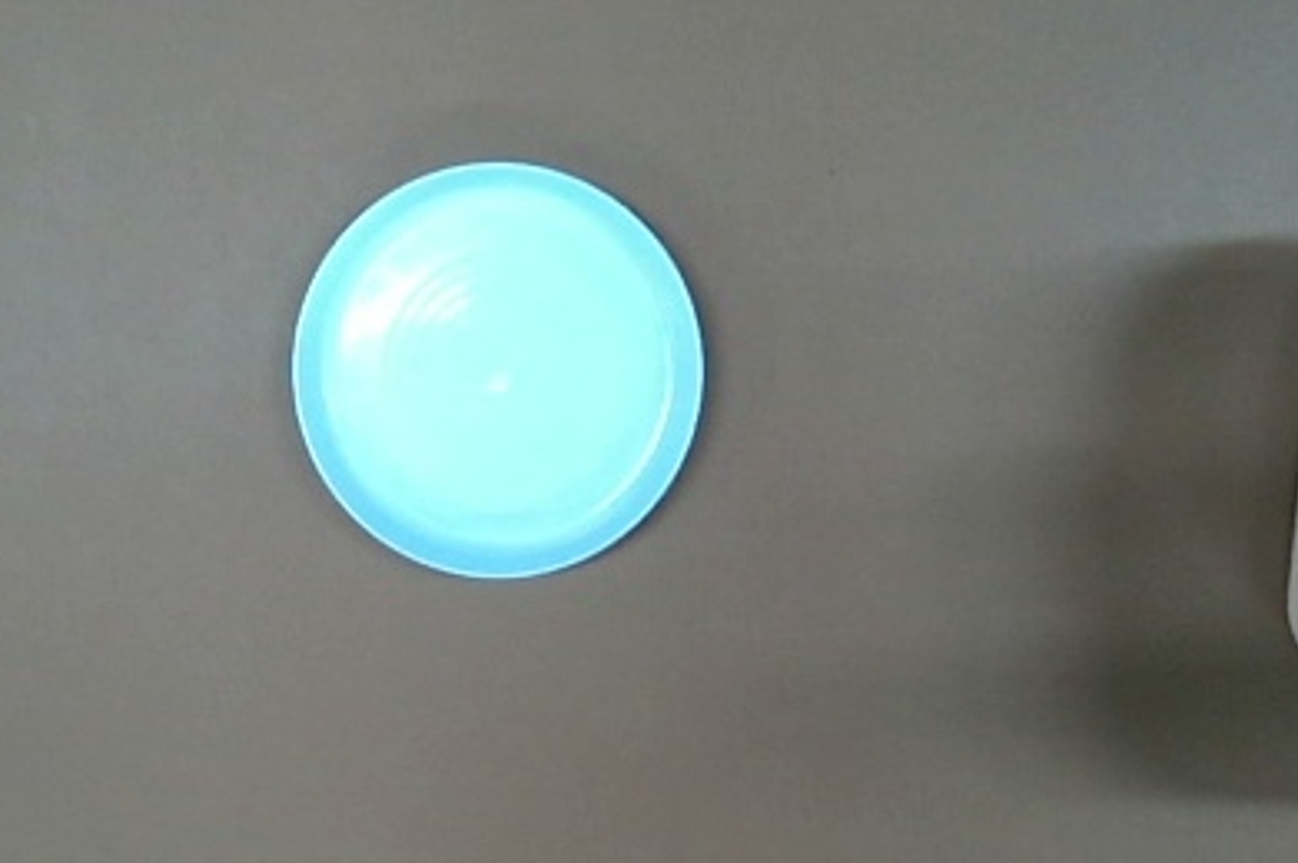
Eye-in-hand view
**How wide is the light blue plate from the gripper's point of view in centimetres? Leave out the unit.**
18.5

